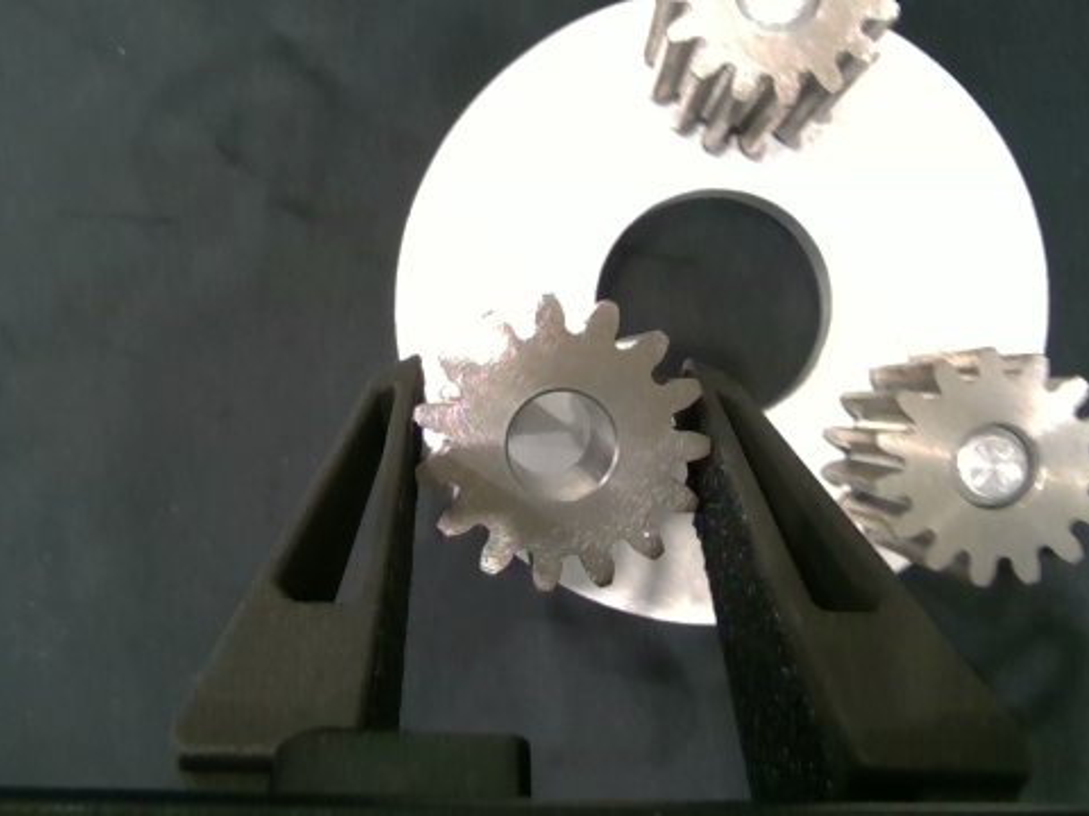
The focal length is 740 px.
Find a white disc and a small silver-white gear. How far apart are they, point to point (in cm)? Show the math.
White disc: pixel (899, 196), depth ≈ 15.6 cm
Small silver-white gear: pixel (556, 474), depth ≈ 10.8 cm
Gap in the image plane ≈ 9.5 cm
Depth gap = 15.6 - 10.8 = 4.8 cm
Total distance = √(gap in the image plane² + depth gap²) = √(9.5² + 4.8²) = 10.6 cm
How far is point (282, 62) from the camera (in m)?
0.177
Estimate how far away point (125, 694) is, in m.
0.183
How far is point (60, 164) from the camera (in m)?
0.182
